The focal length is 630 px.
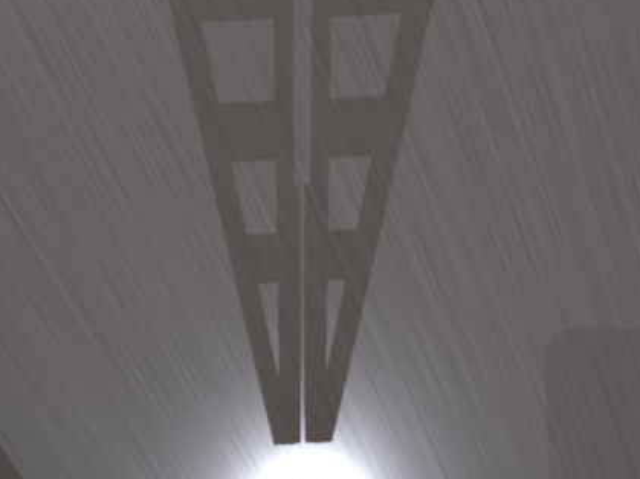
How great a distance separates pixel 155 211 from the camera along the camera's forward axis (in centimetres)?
8.5

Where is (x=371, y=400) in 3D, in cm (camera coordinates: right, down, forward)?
(0.8, 2.3, 9.0)

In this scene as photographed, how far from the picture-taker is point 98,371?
0.090m

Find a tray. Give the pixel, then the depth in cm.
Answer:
(367, 264), 8.5 cm

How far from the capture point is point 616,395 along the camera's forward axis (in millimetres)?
89

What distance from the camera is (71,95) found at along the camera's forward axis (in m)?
0.082

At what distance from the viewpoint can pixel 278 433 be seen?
0.092m

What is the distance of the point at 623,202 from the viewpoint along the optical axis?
82 mm

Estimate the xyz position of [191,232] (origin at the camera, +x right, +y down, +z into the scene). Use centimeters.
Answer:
(-1.7, -0.1, 8.5)

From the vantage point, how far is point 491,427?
90 mm

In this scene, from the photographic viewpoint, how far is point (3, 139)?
83 millimetres
